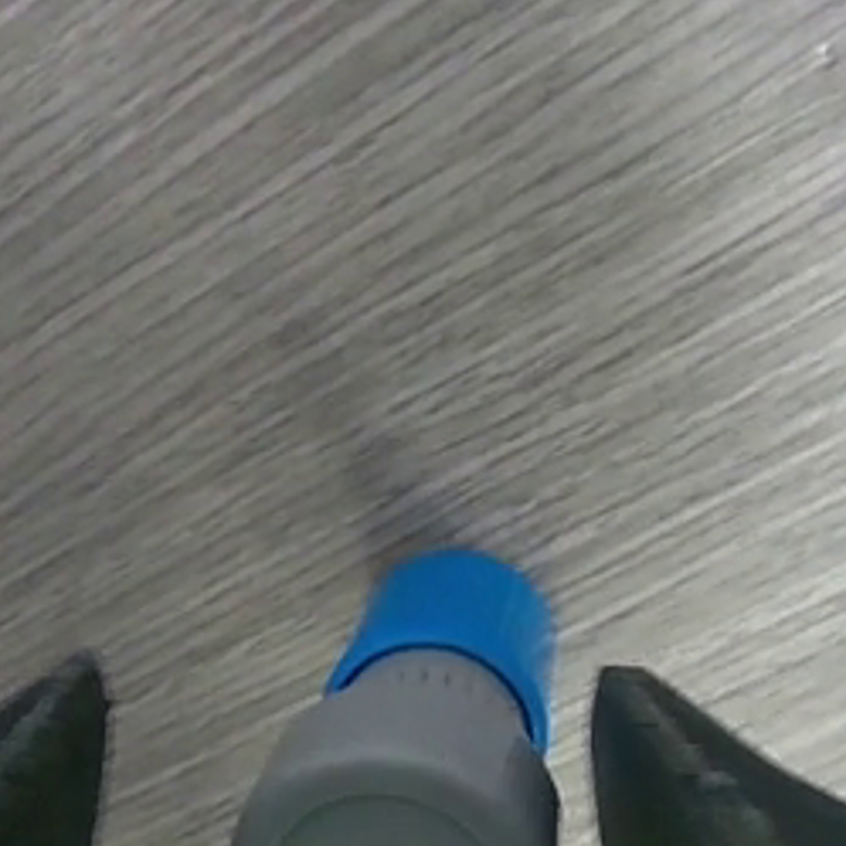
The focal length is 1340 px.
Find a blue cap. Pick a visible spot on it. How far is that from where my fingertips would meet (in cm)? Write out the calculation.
Where the fingertips would meet: at (360, 681), depth ≈ 14.9 cm
Blue cap: at (467, 603), depth ≈ 16.7 cm
Ahead = object depth − fingertip depth = 16.7 − 14.9 = 1.8 cm
Right of the fingertips ≈ 1.3 cm
Down from the fingertips ≈ -0.7 cm
Total distance = √(ahead² + right² + down²) = √(1.8² + 1.3² + (-0.7)²) = 2.3 cm
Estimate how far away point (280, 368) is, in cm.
18.3
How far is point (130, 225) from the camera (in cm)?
18.0
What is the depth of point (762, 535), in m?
0.177
